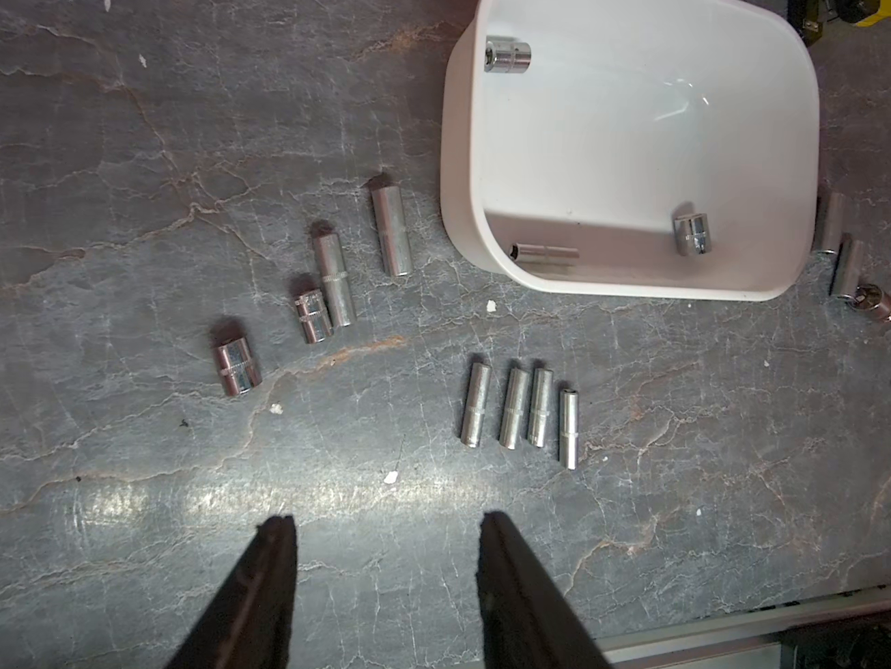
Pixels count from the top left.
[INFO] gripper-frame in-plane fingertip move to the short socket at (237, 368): left by 0.073 meters and down by 0.054 meters
